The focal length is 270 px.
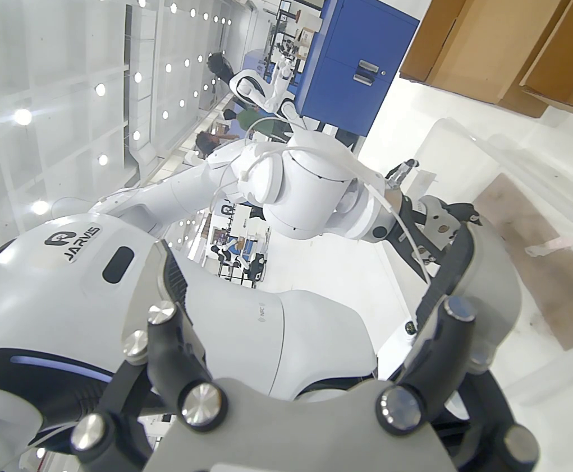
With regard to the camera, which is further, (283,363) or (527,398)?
(283,363)

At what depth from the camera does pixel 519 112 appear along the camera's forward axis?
0.968 feet

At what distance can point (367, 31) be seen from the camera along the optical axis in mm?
1207

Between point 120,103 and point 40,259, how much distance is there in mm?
5299

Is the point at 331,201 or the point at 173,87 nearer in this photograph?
the point at 331,201

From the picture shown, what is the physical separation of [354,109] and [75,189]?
452.8 centimetres

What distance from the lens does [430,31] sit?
489 mm

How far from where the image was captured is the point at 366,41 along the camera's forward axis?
48.16 inches

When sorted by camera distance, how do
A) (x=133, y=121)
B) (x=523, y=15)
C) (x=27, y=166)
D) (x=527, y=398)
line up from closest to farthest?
(x=527, y=398), (x=523, y=15), (x=27, y=166), (x=133, y=121)

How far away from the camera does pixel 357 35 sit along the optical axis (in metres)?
1.21

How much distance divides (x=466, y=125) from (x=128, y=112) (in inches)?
228.21

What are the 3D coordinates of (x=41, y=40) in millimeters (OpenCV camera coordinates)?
(-2848, -2254, 2839)

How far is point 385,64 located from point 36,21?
3915 millimetres

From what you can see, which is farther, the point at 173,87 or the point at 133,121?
the point at 173,87

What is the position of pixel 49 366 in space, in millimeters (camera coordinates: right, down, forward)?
(-257, 143, 287)

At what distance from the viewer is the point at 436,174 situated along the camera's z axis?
39.6cm

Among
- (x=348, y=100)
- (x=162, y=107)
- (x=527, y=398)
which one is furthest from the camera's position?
(x=162, y=107)

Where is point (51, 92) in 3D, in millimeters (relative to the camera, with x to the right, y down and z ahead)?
(-2961, -1804, 3199)

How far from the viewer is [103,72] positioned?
3.84m

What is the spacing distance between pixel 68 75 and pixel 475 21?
4661mm

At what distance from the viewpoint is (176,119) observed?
605.6 centimetres

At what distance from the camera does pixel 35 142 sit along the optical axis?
324.0cm

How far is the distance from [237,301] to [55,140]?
14.812 ft
